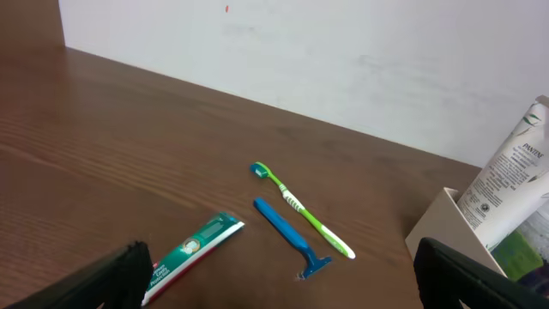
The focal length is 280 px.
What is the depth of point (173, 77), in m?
0.62
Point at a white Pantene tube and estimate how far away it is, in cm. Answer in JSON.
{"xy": [506, 194], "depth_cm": 25.0}
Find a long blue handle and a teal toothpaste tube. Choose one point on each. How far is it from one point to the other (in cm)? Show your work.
Long blue handle: pixel (294, 239), depth ≈ 29.8 cm
Teal toothpaste tube: pixel (224, 224), depth ≈ 29.7 cm
Gap across the image ≈ 7.7 cm
Depth gap = 29.8 - 29.7 = 0.1 cm
Straight-line distance = √(gap across the image² + depth gap²) = √(7.7² + 0.1²) = 7.7 cm
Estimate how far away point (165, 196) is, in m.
0.33
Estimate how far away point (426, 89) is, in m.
0.55
